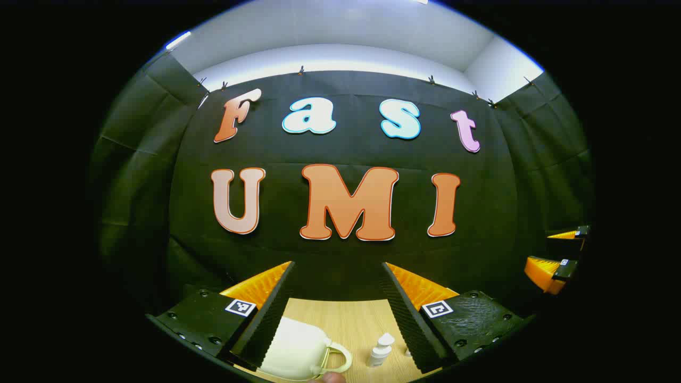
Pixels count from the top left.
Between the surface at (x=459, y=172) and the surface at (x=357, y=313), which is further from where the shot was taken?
the surface at (x=459, y=172)
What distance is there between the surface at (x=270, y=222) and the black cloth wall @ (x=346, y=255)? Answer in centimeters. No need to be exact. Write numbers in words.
thirty-seven centimetres
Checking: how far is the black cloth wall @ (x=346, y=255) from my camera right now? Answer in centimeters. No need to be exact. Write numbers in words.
seventy-one centimetres
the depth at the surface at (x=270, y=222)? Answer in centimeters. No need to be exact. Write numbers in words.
seventy centimetres
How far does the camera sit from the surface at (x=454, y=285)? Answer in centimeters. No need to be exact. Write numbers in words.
seventy-one centimetres
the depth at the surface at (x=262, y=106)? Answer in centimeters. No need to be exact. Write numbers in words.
seventy-one centimetres
